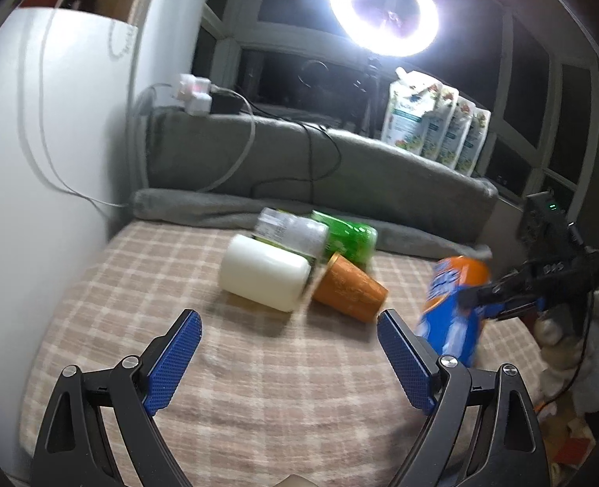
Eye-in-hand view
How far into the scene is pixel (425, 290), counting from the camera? roughly 38.9cm
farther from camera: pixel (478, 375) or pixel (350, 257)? pixel (350, 257)
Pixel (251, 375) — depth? roughly 20.9cm
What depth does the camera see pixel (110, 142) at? roughly 31.3cm
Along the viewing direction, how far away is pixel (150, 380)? roughly 6.0cm
